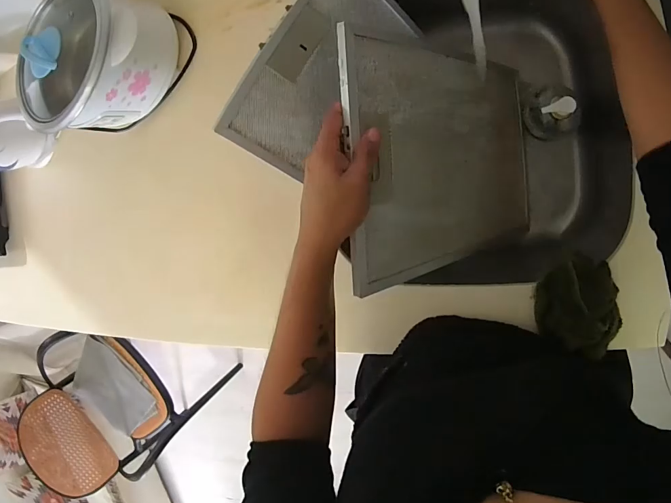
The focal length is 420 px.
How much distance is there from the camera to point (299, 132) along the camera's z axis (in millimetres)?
452

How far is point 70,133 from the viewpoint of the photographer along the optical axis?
61.2 centimetres

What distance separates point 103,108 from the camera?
43.1 cm

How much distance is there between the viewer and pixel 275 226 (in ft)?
1.794

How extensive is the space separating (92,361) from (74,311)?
0.700 m

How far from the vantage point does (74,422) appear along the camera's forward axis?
4.141 feet

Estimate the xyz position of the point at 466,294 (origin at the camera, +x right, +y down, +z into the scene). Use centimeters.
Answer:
(15.6, 5.0, 47.9)

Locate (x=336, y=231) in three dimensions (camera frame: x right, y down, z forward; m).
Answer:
(0.001, -0.017, 0.345)

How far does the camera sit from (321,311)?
36.0 centimetres

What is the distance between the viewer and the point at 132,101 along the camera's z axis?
0.465 m

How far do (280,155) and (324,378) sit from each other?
0.791 feet

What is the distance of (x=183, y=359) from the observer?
5.535ft

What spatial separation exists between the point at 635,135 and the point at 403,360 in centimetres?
34.9

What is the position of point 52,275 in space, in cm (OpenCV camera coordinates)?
(-58.8, 4.1, 72.1)

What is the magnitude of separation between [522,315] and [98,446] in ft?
5.049

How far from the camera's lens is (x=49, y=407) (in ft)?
3.998
